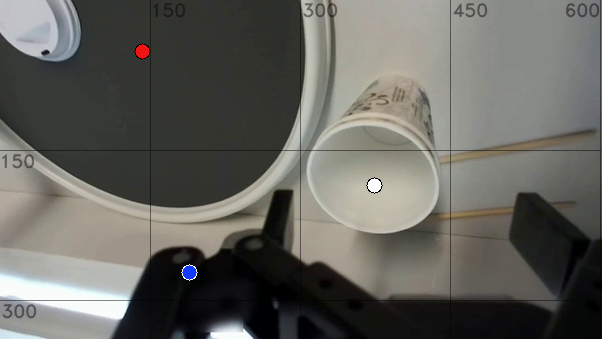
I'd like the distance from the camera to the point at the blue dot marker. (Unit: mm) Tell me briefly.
That's 104 mm.
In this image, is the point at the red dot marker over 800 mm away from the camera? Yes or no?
No.
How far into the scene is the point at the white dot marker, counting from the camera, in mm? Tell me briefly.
Somewhere near 300 mm.
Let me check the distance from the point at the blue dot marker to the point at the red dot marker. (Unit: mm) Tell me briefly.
Around 341 mm.
